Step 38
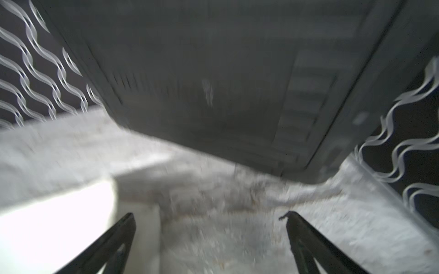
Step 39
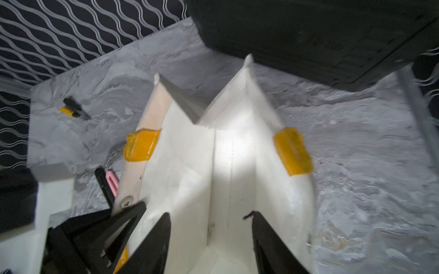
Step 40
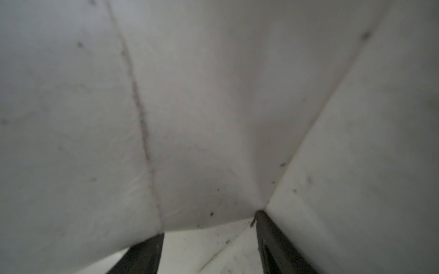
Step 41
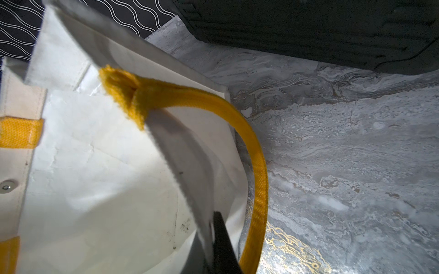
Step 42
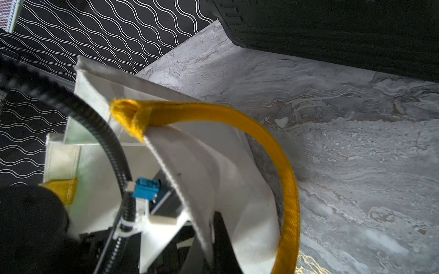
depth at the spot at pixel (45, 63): 61 cm.
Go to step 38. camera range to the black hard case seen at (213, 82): 15 cm.
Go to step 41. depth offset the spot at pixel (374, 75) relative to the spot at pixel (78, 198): -4 cm.
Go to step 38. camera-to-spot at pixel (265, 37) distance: 11 cm.
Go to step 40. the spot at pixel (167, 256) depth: 12 cm.
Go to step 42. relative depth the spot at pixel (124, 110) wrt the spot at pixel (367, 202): -11 cm.
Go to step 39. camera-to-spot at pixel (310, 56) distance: 26 cm.
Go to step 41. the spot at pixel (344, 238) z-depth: 20 cm.
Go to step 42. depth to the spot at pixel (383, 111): 20 cm.
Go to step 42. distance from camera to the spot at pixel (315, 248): 21 cm.
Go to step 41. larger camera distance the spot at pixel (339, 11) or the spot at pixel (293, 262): The spot at pixel (293, 262).
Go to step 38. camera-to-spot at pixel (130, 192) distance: 23 cm.
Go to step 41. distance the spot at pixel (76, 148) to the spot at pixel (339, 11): 35 cm.
